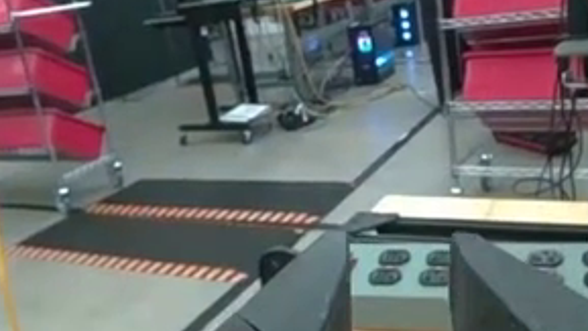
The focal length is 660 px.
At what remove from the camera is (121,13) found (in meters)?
5.49

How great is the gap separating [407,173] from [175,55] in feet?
10.37

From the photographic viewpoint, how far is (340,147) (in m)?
4.31

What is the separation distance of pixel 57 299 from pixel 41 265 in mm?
448

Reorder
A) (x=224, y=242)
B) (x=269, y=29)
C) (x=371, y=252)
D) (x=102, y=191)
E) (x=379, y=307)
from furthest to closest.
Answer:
1. (x=269, y=29)
2. (x=102, y=191)
3. (x=224, y=242)
4. (x=371, y=252)
5. (x=379, y=307)

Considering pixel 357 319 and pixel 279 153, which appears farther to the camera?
pixel 279 153

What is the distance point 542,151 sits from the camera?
3175mm

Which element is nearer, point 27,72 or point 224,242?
point 224,242

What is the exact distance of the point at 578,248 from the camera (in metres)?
0.65

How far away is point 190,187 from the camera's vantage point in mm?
4056

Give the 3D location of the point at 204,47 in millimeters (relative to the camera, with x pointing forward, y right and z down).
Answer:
(5050, -665, -898)

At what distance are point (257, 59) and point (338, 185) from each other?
2563 mm

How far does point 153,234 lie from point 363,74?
301.3 centimetres

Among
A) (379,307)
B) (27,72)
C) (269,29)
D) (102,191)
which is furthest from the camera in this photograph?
(269,29)

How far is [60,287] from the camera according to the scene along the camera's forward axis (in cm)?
304.0

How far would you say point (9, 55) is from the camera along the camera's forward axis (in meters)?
3.93

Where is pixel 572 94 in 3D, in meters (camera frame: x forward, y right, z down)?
(1.238, 0.545, -0.139)

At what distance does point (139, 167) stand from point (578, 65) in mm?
3875

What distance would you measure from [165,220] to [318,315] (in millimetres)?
3596

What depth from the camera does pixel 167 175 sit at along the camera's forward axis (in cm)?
437.3

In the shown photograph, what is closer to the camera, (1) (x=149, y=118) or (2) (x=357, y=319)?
(2) (x=357, y=319)

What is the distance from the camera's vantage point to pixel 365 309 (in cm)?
65.6

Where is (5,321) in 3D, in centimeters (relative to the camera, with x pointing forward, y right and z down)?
(281.3, -117.3, 63.8)
